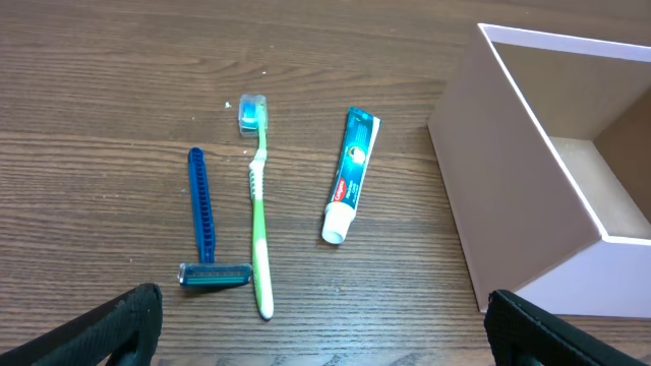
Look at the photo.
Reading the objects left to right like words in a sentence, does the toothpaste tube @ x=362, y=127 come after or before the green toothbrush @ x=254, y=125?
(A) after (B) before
(A) after
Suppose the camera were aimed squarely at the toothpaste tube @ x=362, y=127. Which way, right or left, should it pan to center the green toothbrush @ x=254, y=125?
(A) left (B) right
(A) left
